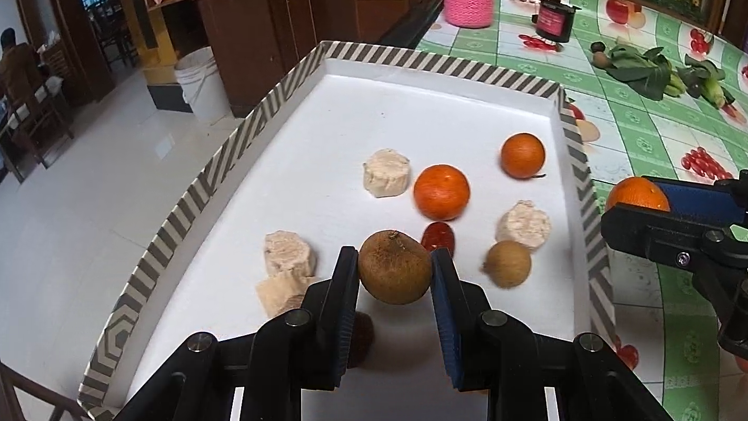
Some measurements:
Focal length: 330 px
the brown round fruit at 395,268 - width: 2.5 centimeters
the brown round fruit at 395,268 camera range: 10.3 centimeters
